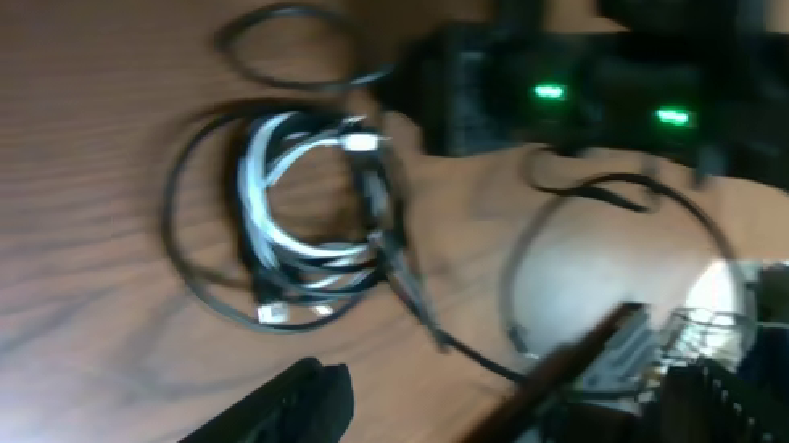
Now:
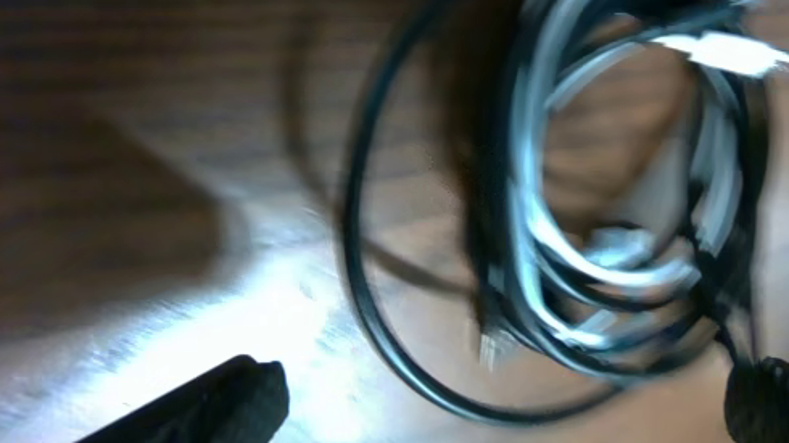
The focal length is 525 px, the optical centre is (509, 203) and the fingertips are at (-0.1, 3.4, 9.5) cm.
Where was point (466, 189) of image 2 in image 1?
[234, 227]
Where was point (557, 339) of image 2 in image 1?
[299, 293]
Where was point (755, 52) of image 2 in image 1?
[370, 143]
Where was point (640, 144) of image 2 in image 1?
[337, 198]
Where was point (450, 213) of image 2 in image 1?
[228, 241]
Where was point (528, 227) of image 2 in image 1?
[266, 235]
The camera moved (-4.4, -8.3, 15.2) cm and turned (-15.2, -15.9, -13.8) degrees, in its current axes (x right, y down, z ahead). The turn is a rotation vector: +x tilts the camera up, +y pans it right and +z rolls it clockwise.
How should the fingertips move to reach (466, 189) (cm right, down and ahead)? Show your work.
Match in image 1: (234, 227)
Lens distortion: small
Corrected for the turn = (234, 227) rotated by (15.2, 15.9, 13.8) degrees = (411, 44)
Parallax in y = 44 - 189 = -145 px
Pixels from centre = 44 - 203 = -159 px
Depth = (focal length × move down - pixels from centre × move ahead) / parallax = (525 × (-8.3) - (-159) × 15.2) / (-145) = (-4357.5 - (-2416.8)) / (-145) = -1940.7 / (-145) = 13.4 cm
Right of the camera = (x - centre x) × depth / focal length = (466 - 509) × 13.4 / 525 = -1.1 cm
Down from the camera = (y - centre y) × depth / focal length = (189 - 203) × 13.4 / 525 = -0.4 cm
Offset = (right, down, depth) - fingertips = (-1.1, -0.4, 13.4) - (-0.1, 3.4, 9.5) = (-1.0, -3.8, 3.9) cm
Between the fingers? no
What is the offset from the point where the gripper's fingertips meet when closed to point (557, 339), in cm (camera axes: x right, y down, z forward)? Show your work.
Match in image 1: (299, 293)
Lens distortion: small
Corrected for the turn = (299, 293) rotated by (15.2, 15.9, 13.8) degrees = (456, 120)
Parallax in y = 120 - 339 = -219 px
Pixels from centre = 120 - 203 = -83 px
Depth = (focal length × move down - pixels from centre × move ahead) / parallax = (525 × (-8.3) - (-83) × 15.2) / (-219) = (-4357.5 - (-1261.6)) / (-219) = -3095.9 / (-219) = 14.1 cm
Right of the camera = (x - centre x) × depth / focal length = (557 - 509) × 14.1 / 525 = 1.3 cm
Down from the camera = (y - centre y) × depth / focal length = (339 - 203) × 14.1 / 525 = 3.7 cm
Offset = (right, down, depth) - fingertips = (1.3, 3.7, 14.1) - (-0.1, 3.4, 9.5) = (1.4, 0.3, 4.6) cm
Between the fingers? no
